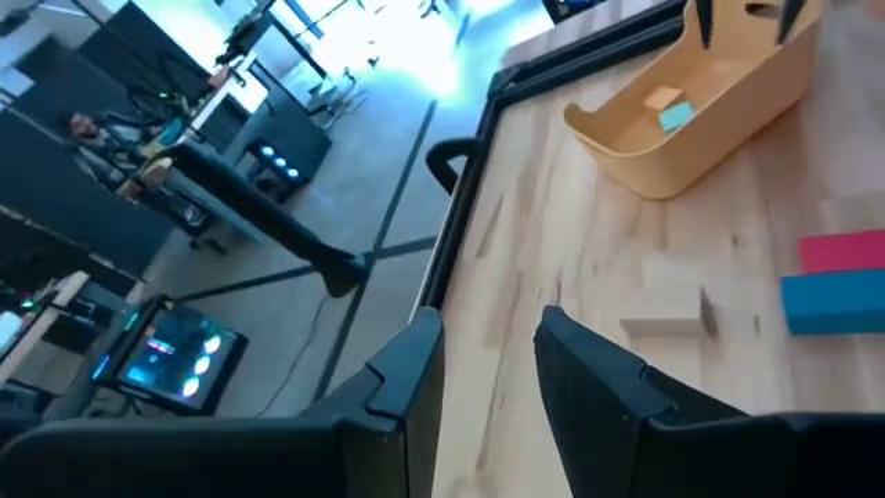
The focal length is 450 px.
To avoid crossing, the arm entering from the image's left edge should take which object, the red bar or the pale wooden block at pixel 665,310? The pale wooden block
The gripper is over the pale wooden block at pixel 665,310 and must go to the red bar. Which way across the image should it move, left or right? Right
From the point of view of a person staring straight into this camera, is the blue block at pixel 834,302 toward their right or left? Left
